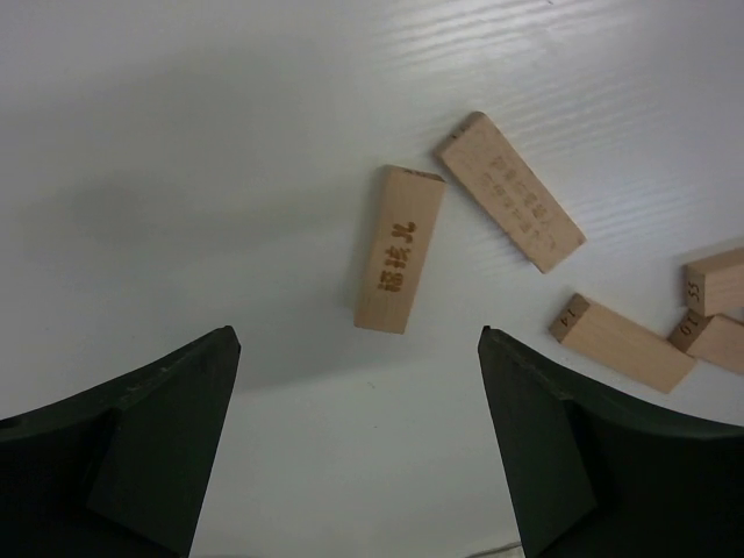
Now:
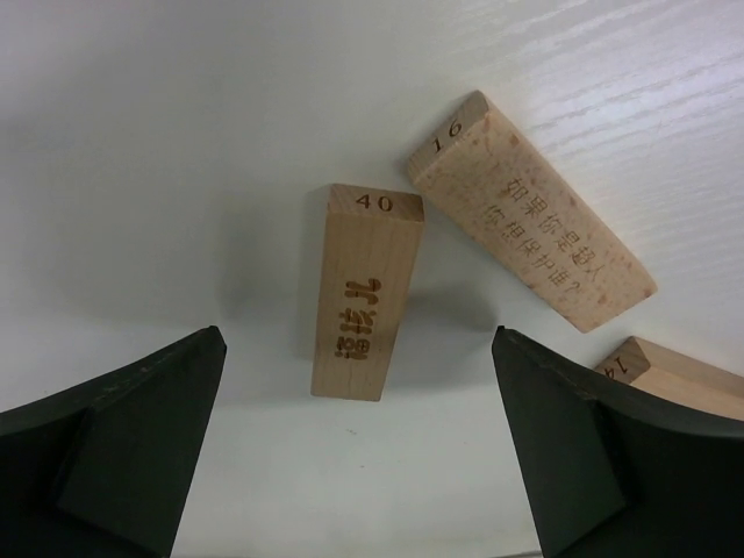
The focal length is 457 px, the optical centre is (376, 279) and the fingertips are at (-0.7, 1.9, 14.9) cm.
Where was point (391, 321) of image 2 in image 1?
[419, 257]
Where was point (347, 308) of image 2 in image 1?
[391, 246]
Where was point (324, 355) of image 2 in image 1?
[370, 287]
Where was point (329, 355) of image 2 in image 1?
[373, 287]
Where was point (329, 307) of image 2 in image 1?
[379, 245]
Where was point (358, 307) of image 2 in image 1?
[399, 245]
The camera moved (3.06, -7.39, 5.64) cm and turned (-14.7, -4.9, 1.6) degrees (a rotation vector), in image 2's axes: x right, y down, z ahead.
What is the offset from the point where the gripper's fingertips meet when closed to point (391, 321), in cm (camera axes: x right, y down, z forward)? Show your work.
Same point in image 1: (419, 257)
Lens distortion: small
Corrected for the turn = (419, 257) rotated by (14.7, 4.9, -1.6) degrees = (460, 132)
Shift in y = 132 − 321 = -189 px
Pixels from centre = 132 − 279 = -147 px
Depth = (focal length × move down − pixels from centre × move ahead) / shift = (457 × (-7.39) − (-147) × 5.64) / (-189) = (-3377.23 − (-829.08)) / (-189) = -2548.15 / (-189) = 13.5 cm
Right of the camera = (x − centre x) × depth / focal length = (391 − 376) × 13.5 / 457 = 0.4 cm
Down from the camera = (y − centre y) × depth / focal length = (321 − 279) × 13.5 / 457 = 1.2 cm
Offset = (right, down, depth) − fingertips = (0.4, 1.2, 13.5) − (-0.7, 1.9, 14.9) = (1.1, -0.7, -1.4) cm
Between the fingers? maybe
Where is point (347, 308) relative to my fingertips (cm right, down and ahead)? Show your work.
Same point in image 1: (391, 246)
Lens distortion: small
Corrected for the turn = (391, 246) rotated by (14.7, 4.9, -1.6) degrees = (430, 121)
Shift in y = 121 − 308 = -187 px
Pixels from centre = 121 − 279 = -158 px
Depth = (focal length × move down − pixels from centre × move ahead) / shift = (457 × (-7.39) − (-158) × 5.64) / (-187) = (-3377.23 − (-891.12)) / (-187) = -2486.11 / (-187) = 13.3 cm
Right of the camera = (x − centre x) × depth / focal length = (347 − 376) × 13.3 / 457 = -0.8 cm
Down from the camera = (y − centre y) × depth / focal length = (308 − 279) × 13.3 / 457 = 0.8 cm
Offset = (right, down, depth) − fingertips = (-0.8, 0.8, 13.3) − (-0.7, 1.9, 14.9) = (-0.1, -1.1, -1.6) cm
Between the fingers? no
